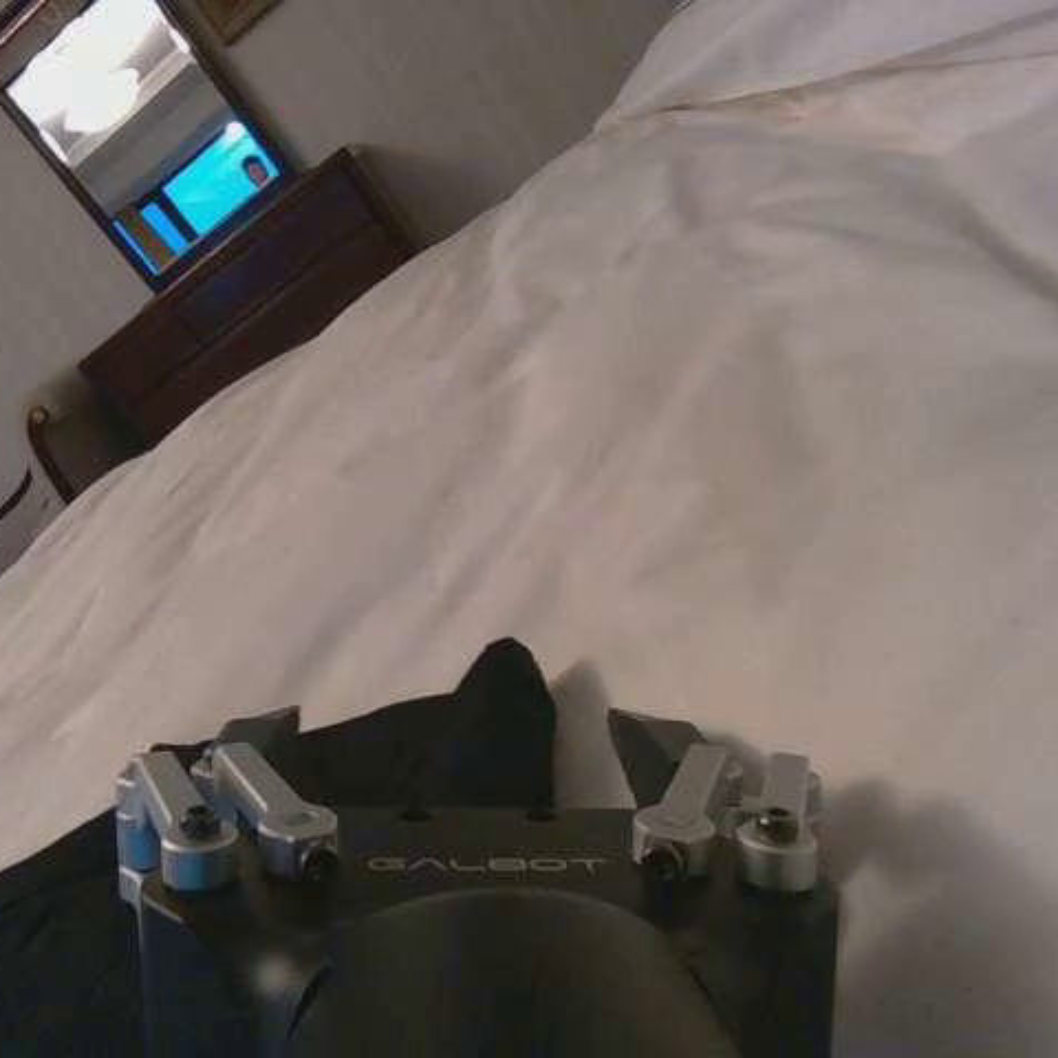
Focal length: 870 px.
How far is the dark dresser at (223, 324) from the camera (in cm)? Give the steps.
True size ~ 115.1 cm
Endpoints: (117, 413), (380, 195)
Apparent size = sqrt((380 - 117)**2 + (413 - 195)**2) = 342 px
Distance = focal length * true size / apparent size = 870 * 115.1 / 342 = 292.8 cm
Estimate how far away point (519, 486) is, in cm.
36.1
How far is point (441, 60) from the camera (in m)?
2.92
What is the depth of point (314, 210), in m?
2.66
